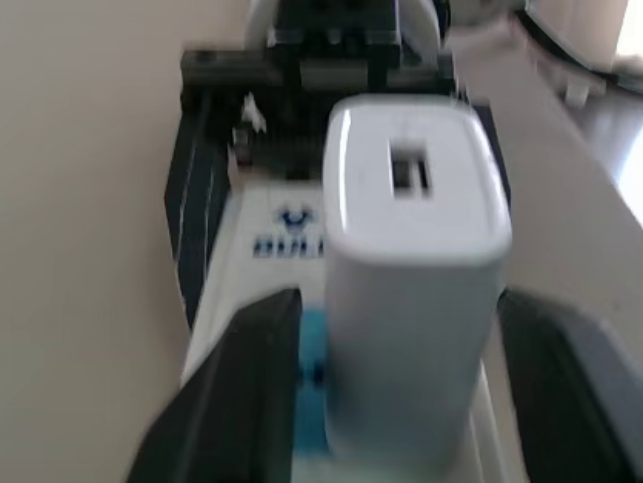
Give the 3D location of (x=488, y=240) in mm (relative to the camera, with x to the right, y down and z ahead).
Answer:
(23, 0, 83)

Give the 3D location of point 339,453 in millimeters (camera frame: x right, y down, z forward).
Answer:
(3, 37, 105)

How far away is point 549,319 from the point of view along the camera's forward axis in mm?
88

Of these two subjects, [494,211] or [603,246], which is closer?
[494,211]

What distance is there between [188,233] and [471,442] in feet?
0.284

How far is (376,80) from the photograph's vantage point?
0.181 meters

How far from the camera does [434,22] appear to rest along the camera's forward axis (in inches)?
8.10

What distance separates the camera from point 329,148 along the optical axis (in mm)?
99

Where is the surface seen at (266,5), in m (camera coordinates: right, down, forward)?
(-0.017, -0.075, 0.196)

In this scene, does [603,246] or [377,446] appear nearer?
[377,446]

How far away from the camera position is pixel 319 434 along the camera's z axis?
0.338 feet

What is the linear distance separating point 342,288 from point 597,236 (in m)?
0.134

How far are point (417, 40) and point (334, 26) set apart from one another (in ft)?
0.126

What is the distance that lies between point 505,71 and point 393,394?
0.744 ft

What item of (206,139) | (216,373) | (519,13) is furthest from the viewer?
(519,13)

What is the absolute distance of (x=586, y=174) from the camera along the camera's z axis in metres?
0.217

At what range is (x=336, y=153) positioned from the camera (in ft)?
0.319

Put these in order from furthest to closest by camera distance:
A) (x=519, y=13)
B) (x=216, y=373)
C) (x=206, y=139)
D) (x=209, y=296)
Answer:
1. (x=519, y=13)
2. (x=206, y=139)
3. (x=209, y=296)
4. (x=216, y=373)

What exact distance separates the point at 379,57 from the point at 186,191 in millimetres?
67

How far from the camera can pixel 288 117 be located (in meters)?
0.193

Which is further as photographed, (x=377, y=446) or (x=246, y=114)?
(x=246, y=114)

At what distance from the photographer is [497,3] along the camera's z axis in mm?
275

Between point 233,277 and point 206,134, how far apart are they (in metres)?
0.052
